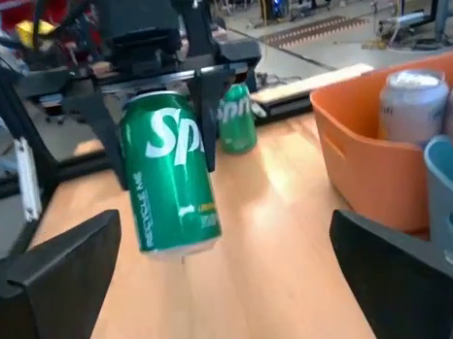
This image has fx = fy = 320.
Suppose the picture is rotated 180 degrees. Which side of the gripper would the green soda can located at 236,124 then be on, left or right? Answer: left
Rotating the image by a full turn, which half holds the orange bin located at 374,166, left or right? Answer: right
